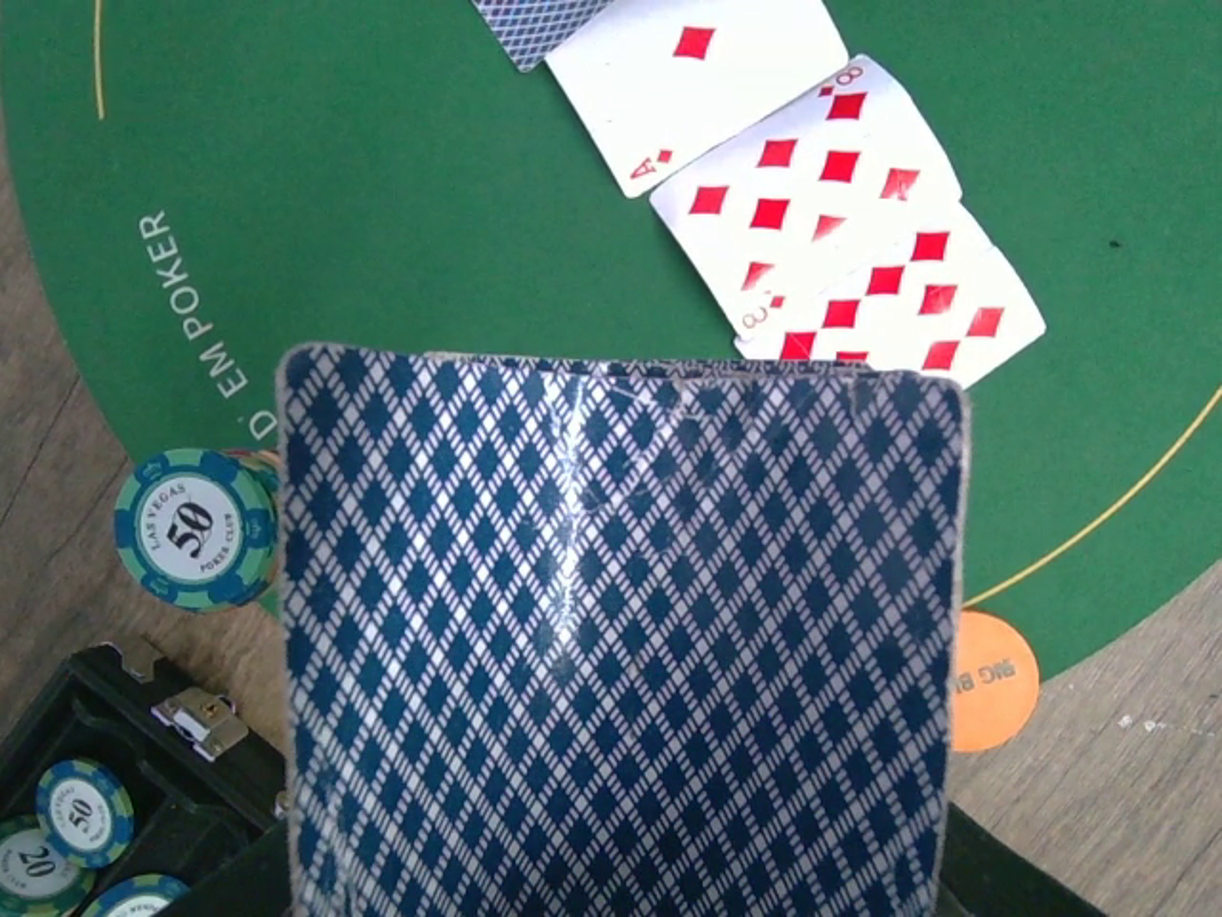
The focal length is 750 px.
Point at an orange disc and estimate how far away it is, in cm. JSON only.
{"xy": [995, 686], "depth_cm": 25.0}
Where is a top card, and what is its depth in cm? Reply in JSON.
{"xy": [663, 81], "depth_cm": 24.4}
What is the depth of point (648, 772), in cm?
6.0
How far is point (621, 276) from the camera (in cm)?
25.4
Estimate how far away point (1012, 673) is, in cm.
24.9
